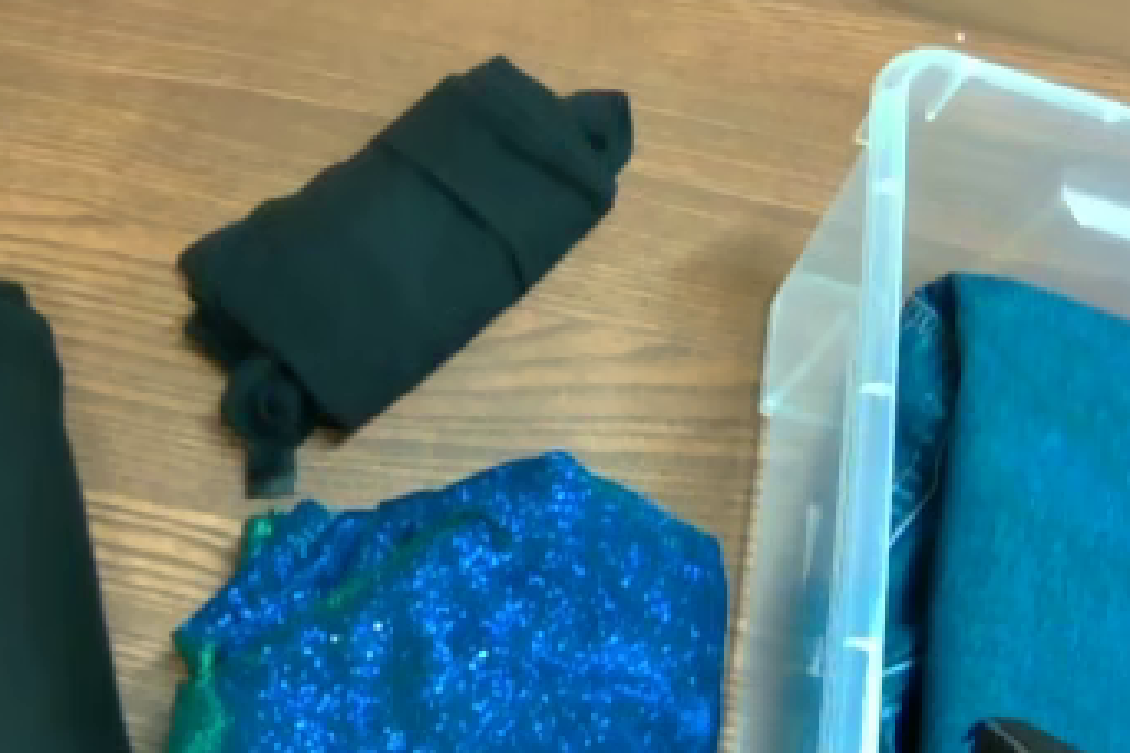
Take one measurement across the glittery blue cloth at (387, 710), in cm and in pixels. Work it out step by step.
Actual size: about 17.4 cm
Edges: (175, 712), (717, 709)
Size in pixels = sqrt((717 - 175)^2 + (712 - 709)^2) = 542 px
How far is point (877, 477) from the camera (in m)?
0.310
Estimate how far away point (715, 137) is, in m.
0.543
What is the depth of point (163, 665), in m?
0.384
